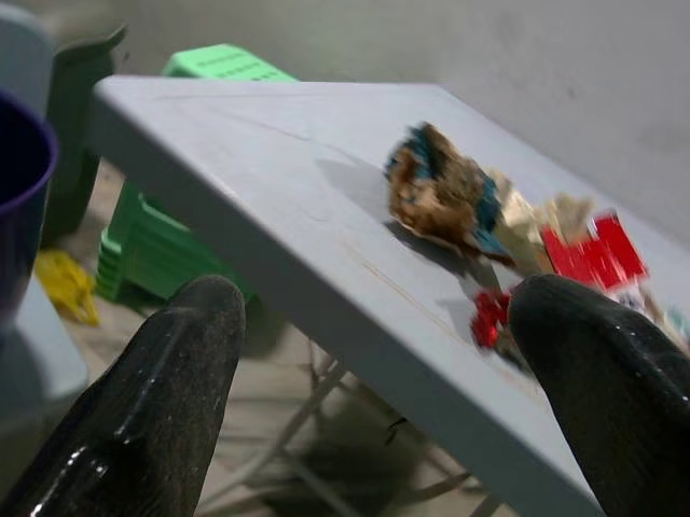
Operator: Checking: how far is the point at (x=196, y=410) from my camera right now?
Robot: The point at (x=196, y=410) has a depth from the camera of 2.9in.
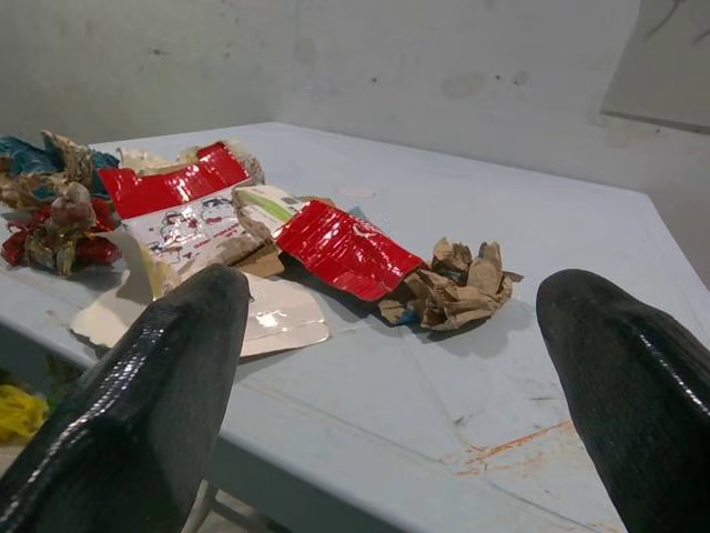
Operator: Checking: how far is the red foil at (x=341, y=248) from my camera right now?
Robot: The red foil at (x=341, y=248) has a depth from the camera of 13.1in.
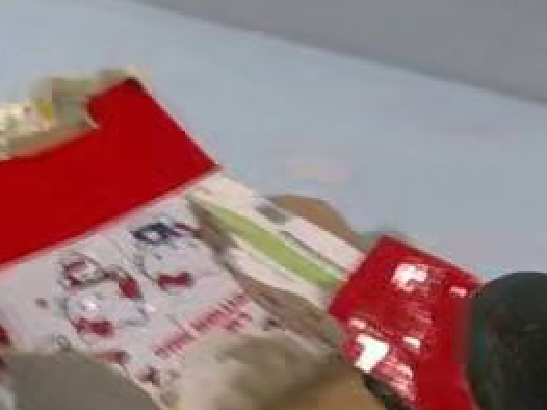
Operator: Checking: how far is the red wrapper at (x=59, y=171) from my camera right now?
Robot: The red wrapper at (x=59, y=171) has a depth from the camera of 11.8in.
